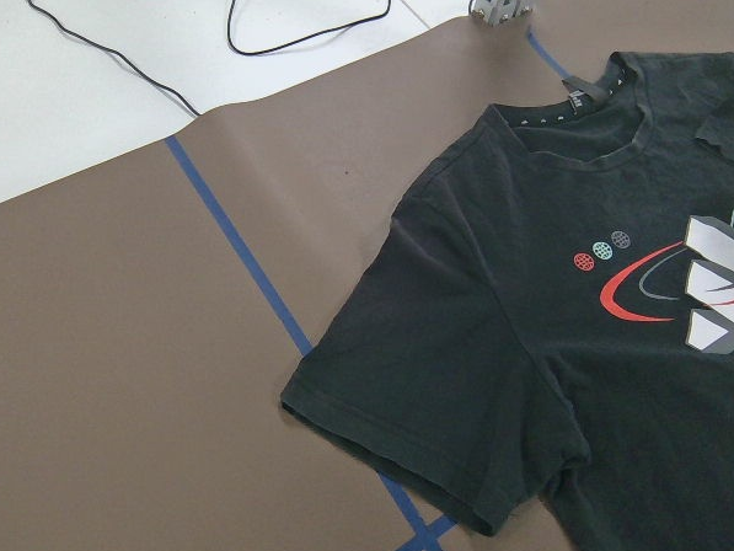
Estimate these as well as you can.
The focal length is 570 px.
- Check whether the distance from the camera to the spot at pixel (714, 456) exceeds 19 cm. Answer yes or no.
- Yes.
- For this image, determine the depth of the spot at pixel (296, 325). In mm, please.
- 452 mm.
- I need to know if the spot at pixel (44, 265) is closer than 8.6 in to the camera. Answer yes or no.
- No.
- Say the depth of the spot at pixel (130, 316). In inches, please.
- 17.4 in.
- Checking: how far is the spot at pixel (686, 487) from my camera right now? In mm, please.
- 419 mm.
